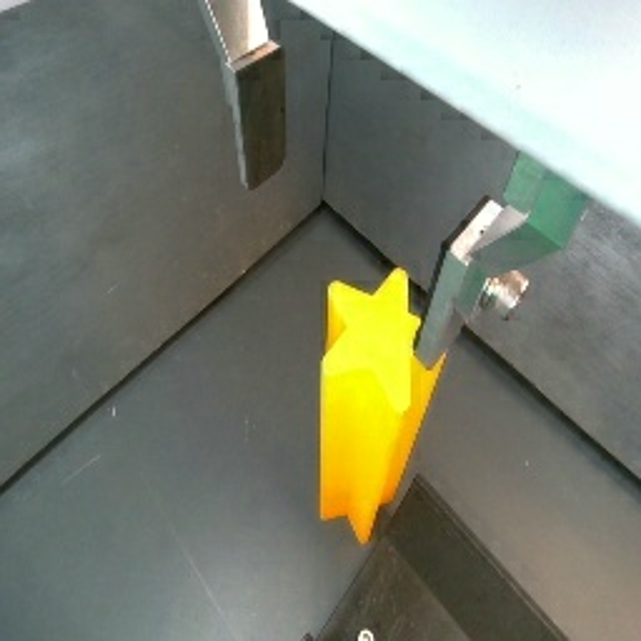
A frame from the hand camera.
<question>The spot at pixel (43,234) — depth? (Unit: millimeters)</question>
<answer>285 millimeters or so.</answer>
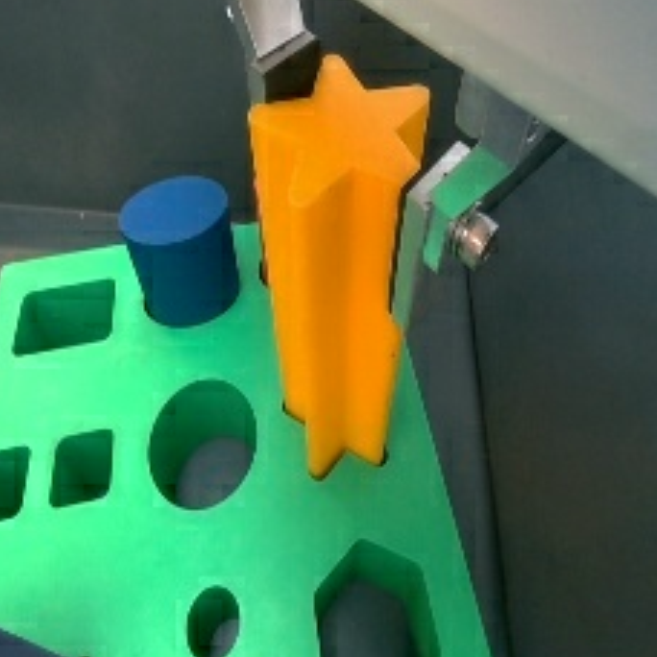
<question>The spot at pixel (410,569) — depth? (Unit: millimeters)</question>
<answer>201 millimeters or so.</answer>
